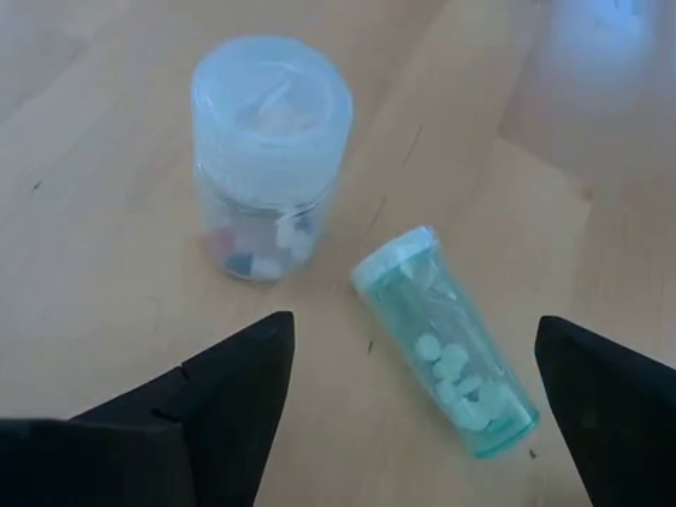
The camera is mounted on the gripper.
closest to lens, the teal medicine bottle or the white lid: the white lid
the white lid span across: 0.03 m
